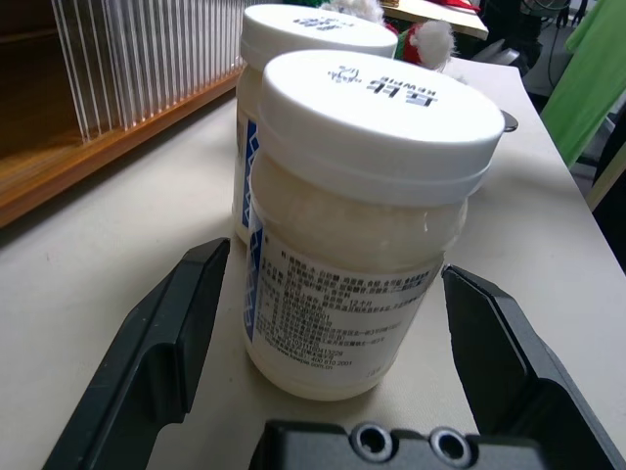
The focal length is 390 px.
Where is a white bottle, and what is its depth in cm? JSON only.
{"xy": [377, 144], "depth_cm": 7.6}
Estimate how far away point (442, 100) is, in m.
0.095
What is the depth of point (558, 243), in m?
0.246
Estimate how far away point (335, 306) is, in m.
0.100
